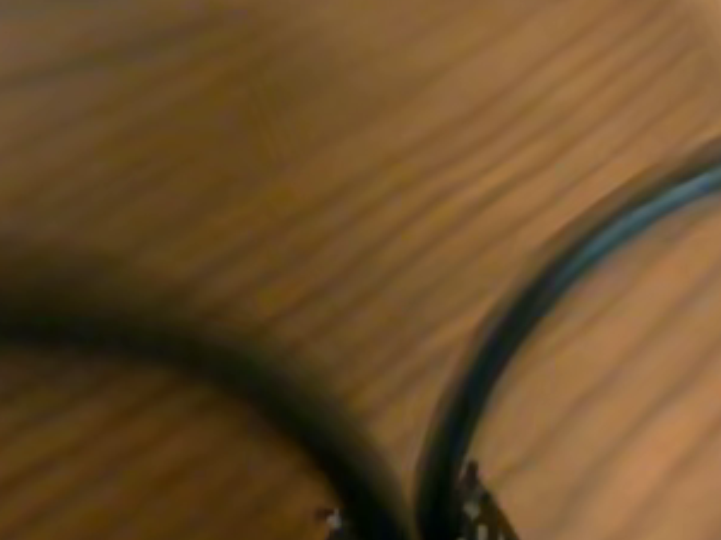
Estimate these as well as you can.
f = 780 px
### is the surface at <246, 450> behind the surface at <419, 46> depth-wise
No.

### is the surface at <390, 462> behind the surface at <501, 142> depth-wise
No.

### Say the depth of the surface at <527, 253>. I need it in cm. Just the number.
14.0

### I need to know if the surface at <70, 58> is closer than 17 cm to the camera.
Yes.

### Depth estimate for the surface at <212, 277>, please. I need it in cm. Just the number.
12.1

